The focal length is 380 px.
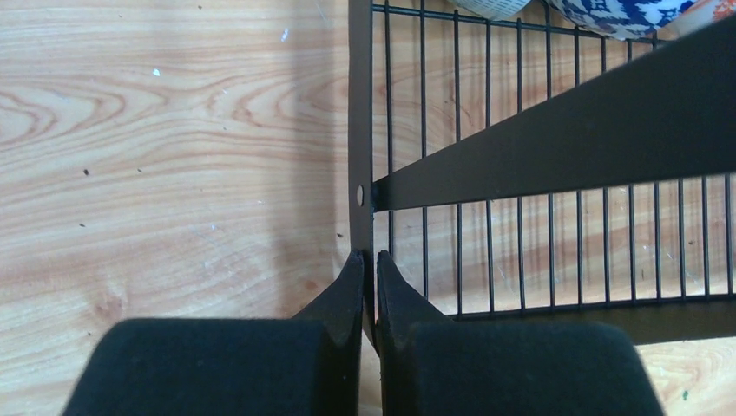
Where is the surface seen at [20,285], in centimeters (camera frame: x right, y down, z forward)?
(-15.6, 3.3, 16.3)

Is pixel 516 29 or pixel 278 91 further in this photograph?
pixel 516 29

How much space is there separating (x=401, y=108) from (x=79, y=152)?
156mm

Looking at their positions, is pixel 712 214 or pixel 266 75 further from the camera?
pixel 712 214

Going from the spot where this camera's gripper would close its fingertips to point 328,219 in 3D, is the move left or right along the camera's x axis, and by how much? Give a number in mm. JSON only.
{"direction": "left", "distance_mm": 23}

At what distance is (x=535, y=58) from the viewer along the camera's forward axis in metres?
0.22

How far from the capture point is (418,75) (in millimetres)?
207

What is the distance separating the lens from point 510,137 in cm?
7.7

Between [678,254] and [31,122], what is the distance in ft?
1.21

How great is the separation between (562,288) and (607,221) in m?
0.05

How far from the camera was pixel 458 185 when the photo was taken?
96mm

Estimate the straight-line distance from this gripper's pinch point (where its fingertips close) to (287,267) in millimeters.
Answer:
60

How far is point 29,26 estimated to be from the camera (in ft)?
0.54

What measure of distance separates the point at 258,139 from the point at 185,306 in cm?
8.8

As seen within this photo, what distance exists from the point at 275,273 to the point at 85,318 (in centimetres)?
8.6

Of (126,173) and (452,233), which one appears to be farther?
(452,233)

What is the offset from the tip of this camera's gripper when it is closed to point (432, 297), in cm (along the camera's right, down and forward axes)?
(3.3, 2.9, 5.7)

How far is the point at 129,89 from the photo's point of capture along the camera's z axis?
17.4 centimetres

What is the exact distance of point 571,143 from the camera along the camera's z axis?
6.3cm

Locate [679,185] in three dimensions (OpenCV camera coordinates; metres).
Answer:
(0.202, -0.017, 0.245)

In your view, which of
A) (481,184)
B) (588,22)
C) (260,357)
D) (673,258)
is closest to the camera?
(260,357)

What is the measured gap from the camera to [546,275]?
223 mm

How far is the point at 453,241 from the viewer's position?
0.688ft

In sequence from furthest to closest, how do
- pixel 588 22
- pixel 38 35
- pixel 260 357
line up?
pixel 588 22, pixel 38 35, pixel 260 357

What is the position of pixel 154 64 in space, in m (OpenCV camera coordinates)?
(-0.105, -0.070, 0.177)

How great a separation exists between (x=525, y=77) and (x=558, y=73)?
0.077 feet

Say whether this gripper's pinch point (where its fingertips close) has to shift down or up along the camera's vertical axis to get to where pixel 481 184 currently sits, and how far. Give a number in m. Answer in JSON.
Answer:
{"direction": "up", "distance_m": 0.025}
